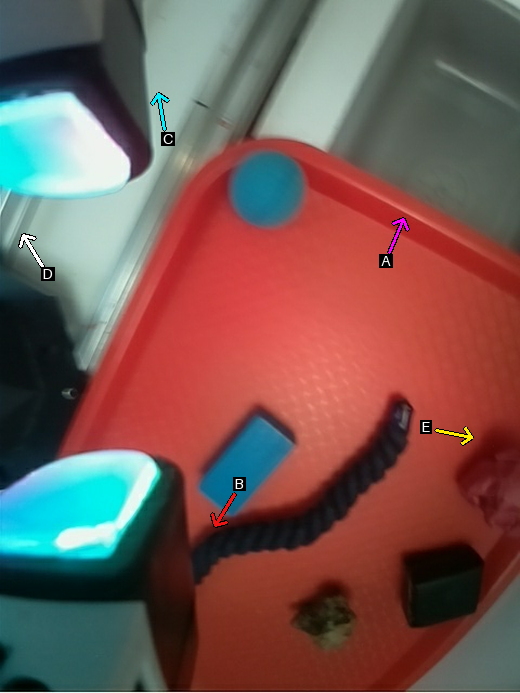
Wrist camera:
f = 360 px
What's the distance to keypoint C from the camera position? The depth is 8.6 inches.
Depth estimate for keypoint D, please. Somewhere near 9.2 inches.
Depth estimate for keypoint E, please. That's 8.9 inches.
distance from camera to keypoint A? Keypoint A sits about 8.2 inches away.
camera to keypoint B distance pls Estimated at 9.2 inches.
